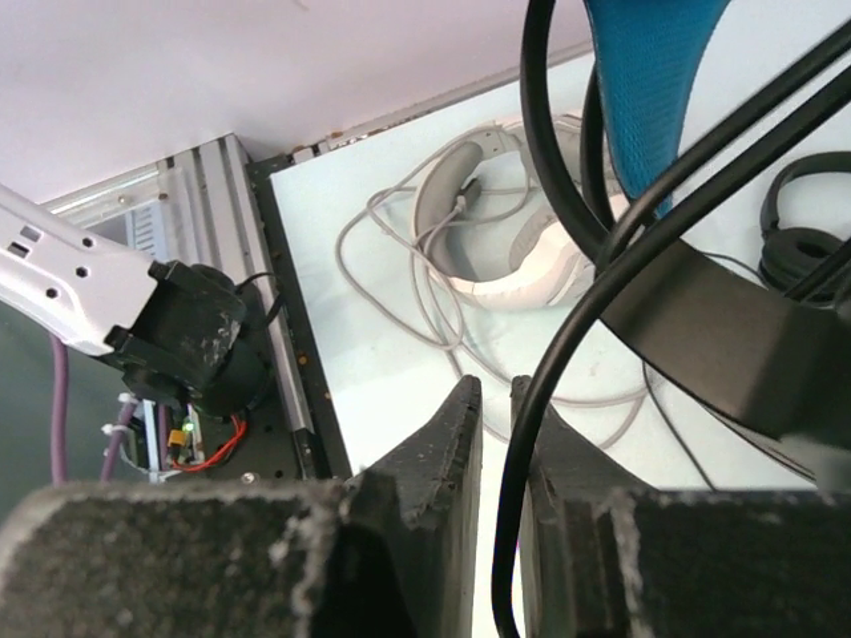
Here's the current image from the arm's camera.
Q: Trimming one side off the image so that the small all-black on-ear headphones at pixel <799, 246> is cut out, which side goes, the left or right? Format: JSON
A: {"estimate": "right"}
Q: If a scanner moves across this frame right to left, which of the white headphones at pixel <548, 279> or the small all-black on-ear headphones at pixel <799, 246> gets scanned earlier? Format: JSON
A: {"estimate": "the small all-black on-ear headphones"}
